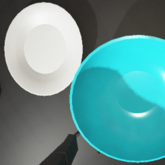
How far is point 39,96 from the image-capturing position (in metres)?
0.292

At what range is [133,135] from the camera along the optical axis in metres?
0.237

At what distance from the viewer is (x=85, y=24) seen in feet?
0.774

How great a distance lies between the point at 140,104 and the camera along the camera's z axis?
23.9cm

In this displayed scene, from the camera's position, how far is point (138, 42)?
184 millimetres

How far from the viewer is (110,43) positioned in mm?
174

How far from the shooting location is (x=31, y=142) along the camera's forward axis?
331 millimetres
